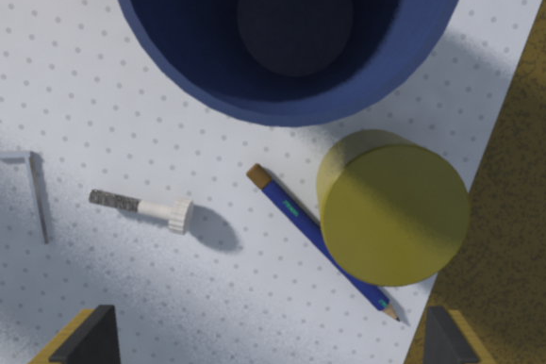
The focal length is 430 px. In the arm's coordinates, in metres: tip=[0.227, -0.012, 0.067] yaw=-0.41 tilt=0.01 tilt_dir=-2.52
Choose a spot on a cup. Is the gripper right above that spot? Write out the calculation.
Cup: at (288, 37)
Going straight down, the gripper lands at: (282, 245)
Error right in the picture ≈ 0.003 m
Error up in the picture ≈ 0.110 m
Picture right, in the arm's axes = (cos(yaw), sin(yaw)) = (cos(-0.41), sin(-0.41)) = (0.917, -0.399)
Picture up, in the arm's axes = (-sin(yaw), cos(yaw)) = (0.399, 0.917)
Move = error right * picture right + error up * picture up = 0.003 * (0.917, -0.399) + 0.110 * (0.399, 0.917) = (0.047, 0.100) m
Target = tip + move = (0.227, -0.012) + (0.047, 0.100) = (0.274, 0.088) m
Length of the move = sqrt(0.047^2 + 0.100^2) = 0.110 m
Lined up (within 0.02 m)? 0.110 >= 0.02, so no
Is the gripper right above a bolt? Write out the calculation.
Bolt: at (148, 208)
Going straight down, the gripper lands at: (282, 245)
Error right in the picture ≈ -0.069 m
Error up in the picture ≈ 0.025 m
Picture right, in the arm's axes = (cos(yaw), sin(yaw)) = (cos(-0.41), sin(-0.41)) = (0.917, -0.399)
Picture up, in the arm's axes = (-sin(yaw), cos(yaw)) = (0.399, 0.917)
Move = error right * picture right + error up * picture up = -0.069 * (0.917, -0.399) + 0.025 * (0.399, 0.917) = (-0.053, 0.050) m
Target = tip + move = (0.227, -0.012) + (-0.053, 0.050) = (0.174, 0.038) m
Length of the move = sqrt((-0.053)^2 + 0.050^2) = 0.073 m
Lined up (within 0.02 m)? 0.073 >= 0.02, so no
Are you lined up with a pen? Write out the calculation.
Pen: at (314, 233)
Going straight down, the gripper lands at: (282, 245)
Error right in the picture ≈ 0.018 m
Error up in the picture ≈ 0.010 m
Picture right, in the arm's axes = (cos(yaw), sin(yaw)) = (cos(-0.41), sin(-0.41)) = (0.917, -0.399)
Picture up, in the arm's axes = (-sin(yaw), cos(yaw)) = (0.399, 0.917)
Move = error right * picture right + error up * picture up = 0.018 * (0.917, -0.399) + 0.010 * (0.399, 0.917) = (0.020, 0.002) m
Target = tip + move = (0.227, -0.012) + (0.020, 0.002) = (0.247, -0.010) m
Length of the move = sqrt(0.020^2 + 0.002^2) = 0.02010 m
Lined up (within 0.02 m)? 0.02010 >= 0.02, so no
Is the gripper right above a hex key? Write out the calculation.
Hex key: at (33, 188)
Going straight down, the gripper lands at: (282, 245)
Error right in the picture ≈ -0.133 m
Error up in the picture ≈ 0.034 m
Picture right, in the arm's axes = (cos(yaw), sin(yaw)) = (cos(-0.41), sin(-0.41)) = (0.917, -0.399)
Picture up, in the arm's axes = (-sin(yaw), cos(yaw)) = (0.399, 0.917)
Move = error right * picture right + error up * picture up = -0.133 * (0.917, -0.399) + 0.034 * (0.399, 0.917) = (-0.108, 0.084) m
Target = tip + move = (0.227, -0.012) + (-0.108, 0.084) = (0.119, 0.072) m
Length of the move = sqrt((-0.108)^2 + 0.084^2) = 0.137 m
Lined up (within 0.02 m)? 0.137 >= 0.02, so no
